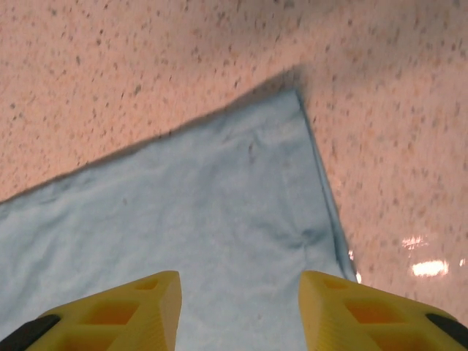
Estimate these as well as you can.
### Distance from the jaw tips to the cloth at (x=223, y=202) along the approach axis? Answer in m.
0.091 m.

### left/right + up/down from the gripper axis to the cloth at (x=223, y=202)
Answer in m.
Left by 0.009 m / down by 0.024 m.

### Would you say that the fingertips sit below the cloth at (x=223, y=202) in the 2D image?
Yes.

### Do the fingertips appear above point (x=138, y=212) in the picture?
No.

